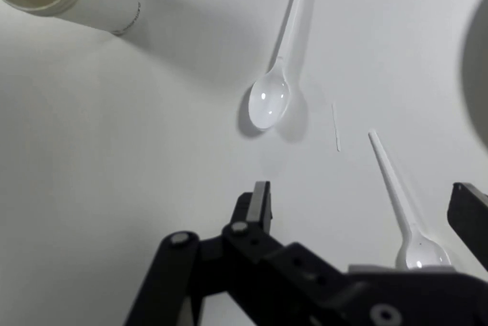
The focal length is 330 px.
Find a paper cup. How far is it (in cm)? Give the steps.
Position in the image: (94, 3)
Opposite edges: (13, 7), (140, 7)
Apparent size = 140 - 13 = 127 px
True size ~ 10.5 cm
Depth = focal length * true size / apparent size = 330 * 10.5 / 127 = 27.3 cm
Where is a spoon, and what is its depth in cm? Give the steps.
Position in the image: (269, 95)
Opposite edges: (259, 129), (302, 0)
Apparent size = sqrt((302 - 259)**2 + (129 - 0)**2) = 136 px
True size ~ 13.2 cm
Depth = focal length * true size / apparent size = 330 * 13.2 / 136 = 32.0 cm
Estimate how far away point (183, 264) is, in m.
0.095
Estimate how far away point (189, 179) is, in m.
0.338
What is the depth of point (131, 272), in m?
0.350
